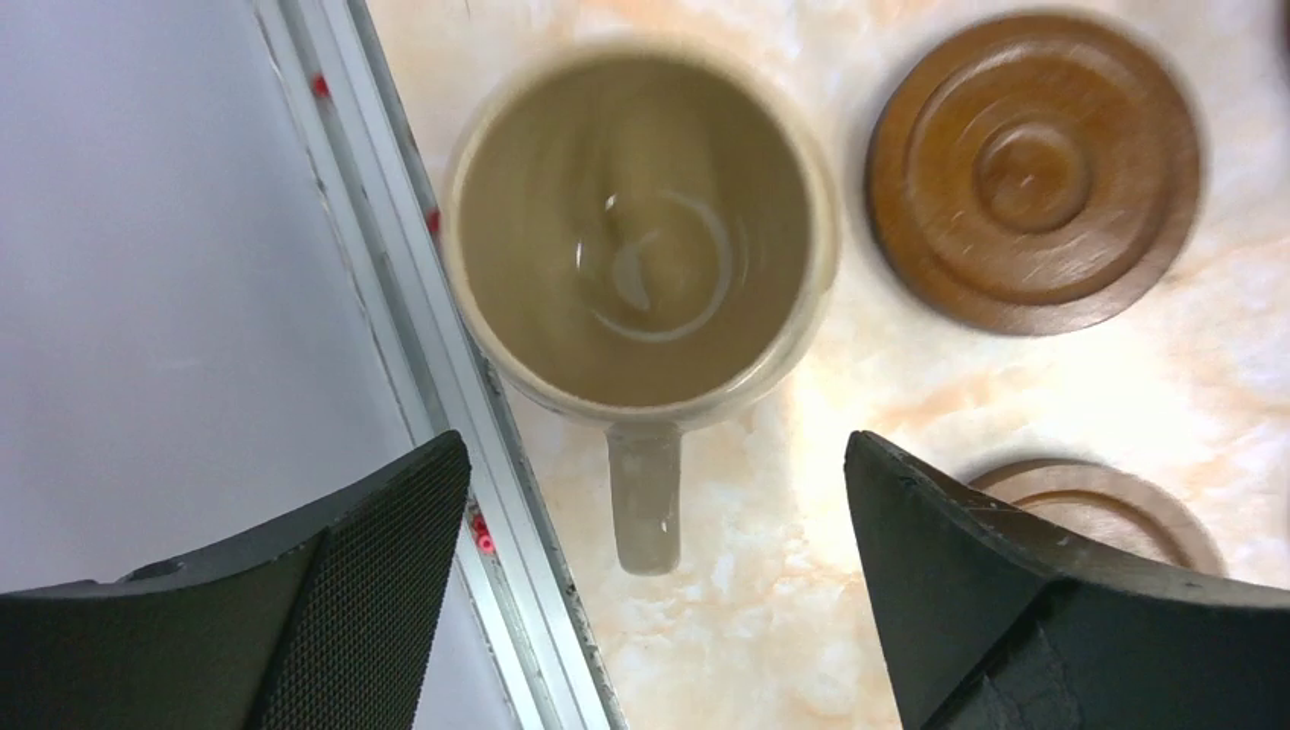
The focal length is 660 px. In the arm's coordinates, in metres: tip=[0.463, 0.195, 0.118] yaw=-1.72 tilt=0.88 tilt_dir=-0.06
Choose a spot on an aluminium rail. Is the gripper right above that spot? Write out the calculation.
Aluminium rail: pixel (443, 396)
Going straight down, the gripper lands at: (658, 447)
Offset right in the image ≈ -0.100 m
Offset up in the image ≈ 0.006 m
Image right, in the arm's axes = (cos(yaw), sin(yaw)) = (cos(-1.72), sin(-1.72)) = (-0.149, -0.989)
Image up, in the arm's axes = (-sin(yaw), cos(yaw)) = (0.989, -0.149)
Move = offset right * image right + offset up * image up = -0.100 * (-0.149, -0.989) + 0.006 * (0.989, -0.149) = (0.021, 0.098) m
Target = tip + move = (0.463, 0.195) + (0.021, 0.098) = (0.484, 0.293) m
Distance to move = sqrt(0.021^2 + 0.098^2) = 0.100 m
Lined up (within 0.02 m)? 0.100 >= 0.02, so no
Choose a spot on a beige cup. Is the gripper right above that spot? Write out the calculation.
Beige cup: pixel (639, 228)
Going straight down, the gripper lands at: (658, 447)
Offset right in the image ≈ -0.014 m
Offset up in the image ≈ 0.067 m
Image right, in the arm's axes = (cos(yaw), sin(yaw)) = (cos(-1.72), sin(-1.72)) = (-0.149, -0.989)
Image up, in the arm's axes = (-sin(yaw), cos(yaw)) = (0.989, -0.149)
Move = offset right * image right + offset up * image up = -0.014 * (-0.149, -0.989) + 0.067 * (0.989, -0.149) = (0.068, 0.004) m
Target = tip + move = (0.463, 0.195) + (0.068, 0.004) = (0.531, 0.199) m
Distance to move = sqrt(0.068^2 + 0.004^2) = 0.068 m
Lined up (within 0.02 m)? 0.068 >= 0.02, so no
